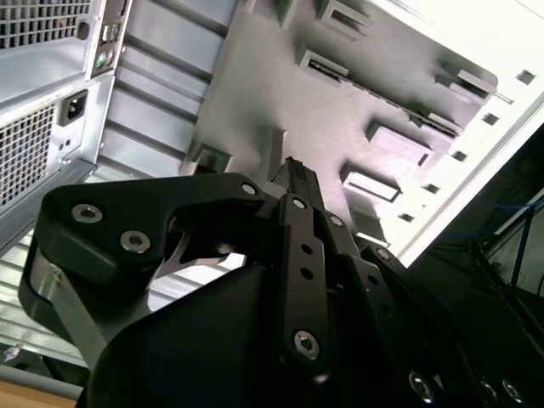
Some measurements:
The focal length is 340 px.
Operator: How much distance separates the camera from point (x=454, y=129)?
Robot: 26.9 cm.
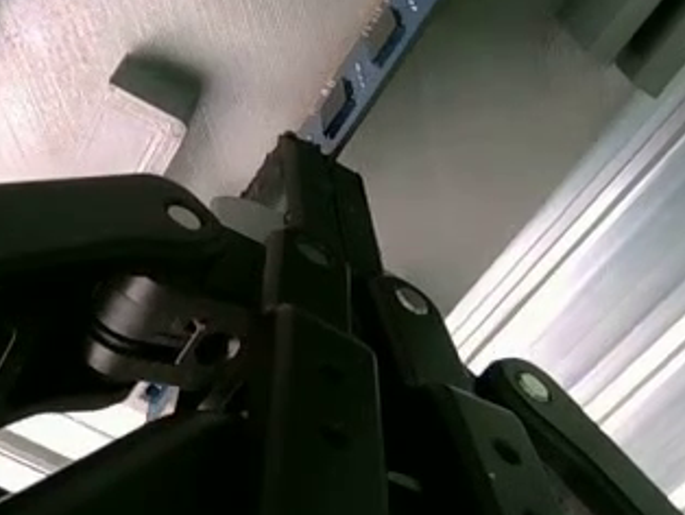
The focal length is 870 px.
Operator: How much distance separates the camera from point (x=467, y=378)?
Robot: 12.1 cm.
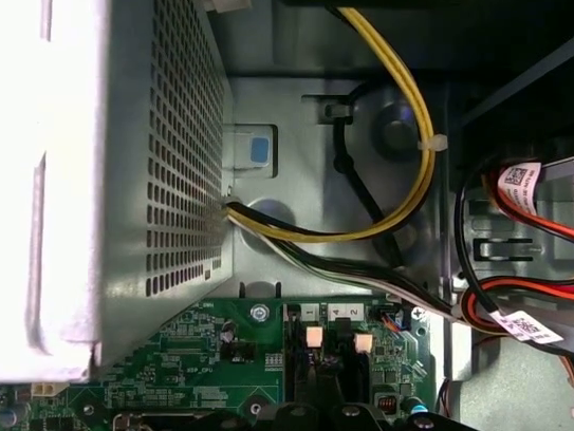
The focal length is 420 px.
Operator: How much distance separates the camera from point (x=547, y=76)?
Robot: 13.7 cm.
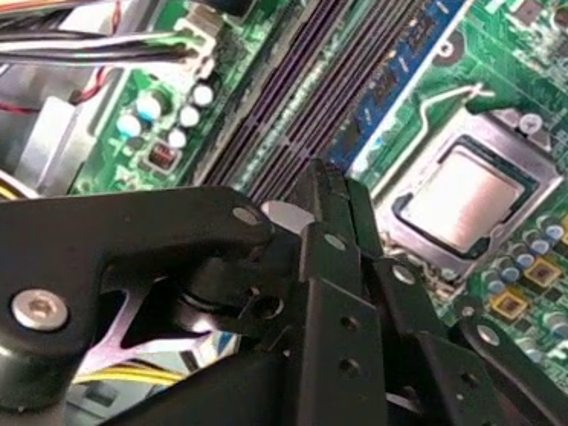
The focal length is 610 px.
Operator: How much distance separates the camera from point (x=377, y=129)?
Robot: 18.2 cm.
